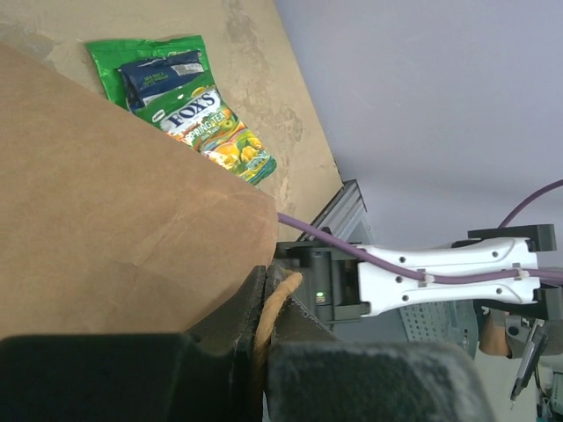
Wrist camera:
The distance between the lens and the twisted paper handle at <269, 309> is 0.09m.
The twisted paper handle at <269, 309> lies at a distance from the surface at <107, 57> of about 0.45m.
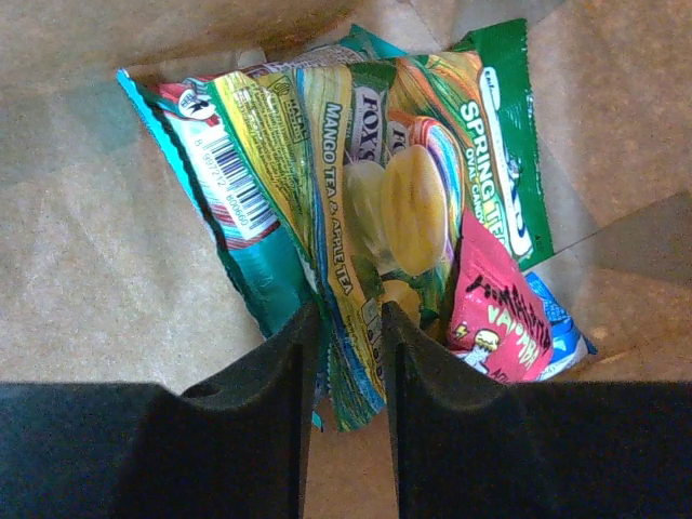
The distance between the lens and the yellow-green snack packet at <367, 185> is 0.16m.
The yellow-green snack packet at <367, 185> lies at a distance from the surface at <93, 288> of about 0.10m.
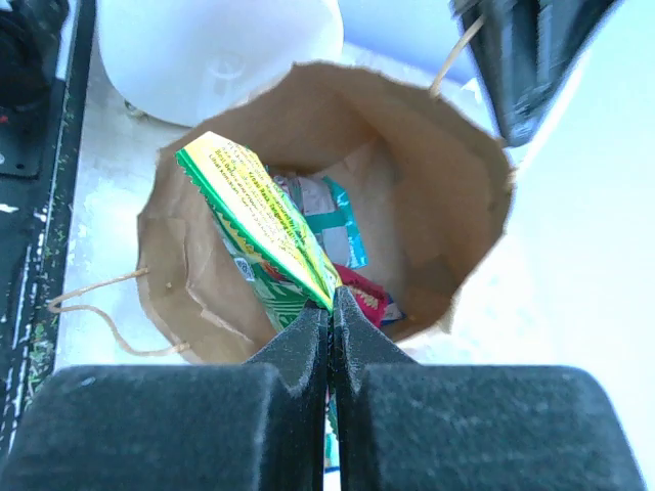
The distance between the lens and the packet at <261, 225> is 0.12m.
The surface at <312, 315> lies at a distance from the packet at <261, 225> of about 0.03m.
